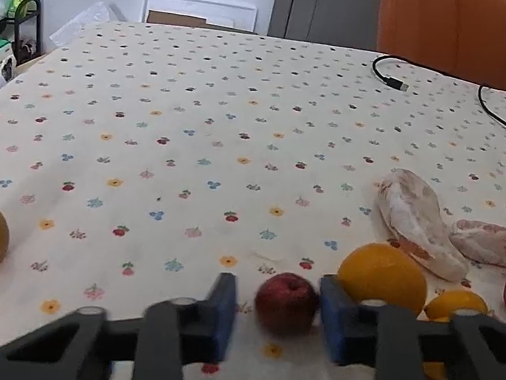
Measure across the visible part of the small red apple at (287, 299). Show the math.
Physical size: about 2.6 cm
Endpoints: (274, 336), (296, 275)
Size in the image = sqrt((296 - 274)^2 + (336 - 275)^2) = 65 px
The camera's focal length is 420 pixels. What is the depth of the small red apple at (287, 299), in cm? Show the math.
Depth = focal length * physical size / size in the image = 420 * 2.6 / 65 = 16.8 cm
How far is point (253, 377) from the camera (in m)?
0.146
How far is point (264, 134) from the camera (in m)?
0.304
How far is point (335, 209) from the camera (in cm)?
24.6
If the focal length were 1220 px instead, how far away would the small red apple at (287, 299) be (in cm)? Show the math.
Depth = focal length * physical size / size in the image = 1220 * 2.6 / 65 = 48.8 cm
